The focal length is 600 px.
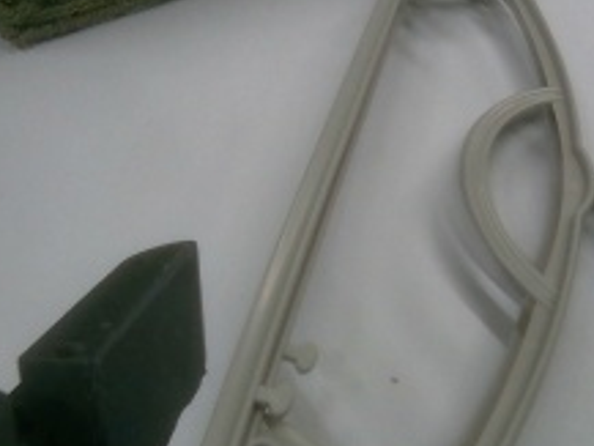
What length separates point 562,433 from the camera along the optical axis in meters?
0.18

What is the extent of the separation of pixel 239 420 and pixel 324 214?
0.10 metres

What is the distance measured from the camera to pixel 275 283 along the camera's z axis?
0.654 ft

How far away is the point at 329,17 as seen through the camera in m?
0.34

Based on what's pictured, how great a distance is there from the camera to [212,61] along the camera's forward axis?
31.9 centimetres

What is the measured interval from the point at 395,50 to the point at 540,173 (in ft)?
0.36

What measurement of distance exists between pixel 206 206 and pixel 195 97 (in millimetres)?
74

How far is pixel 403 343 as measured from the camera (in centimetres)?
20.6

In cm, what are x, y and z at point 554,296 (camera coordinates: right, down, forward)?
(9.0, 2.6, 19.9)

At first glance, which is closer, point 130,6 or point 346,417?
point 346,417

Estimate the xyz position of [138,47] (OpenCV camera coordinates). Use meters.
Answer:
(-0.083, -0.093, 0.329)

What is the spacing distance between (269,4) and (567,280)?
241 millimetres

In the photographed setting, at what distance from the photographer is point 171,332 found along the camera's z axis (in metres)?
0.09

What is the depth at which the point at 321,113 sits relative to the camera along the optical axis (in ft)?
0.94

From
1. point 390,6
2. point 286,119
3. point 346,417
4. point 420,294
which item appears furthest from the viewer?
point 390,6

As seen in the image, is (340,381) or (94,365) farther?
(340,381)

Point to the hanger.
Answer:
(321, 212)

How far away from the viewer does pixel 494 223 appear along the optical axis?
8.80 inches
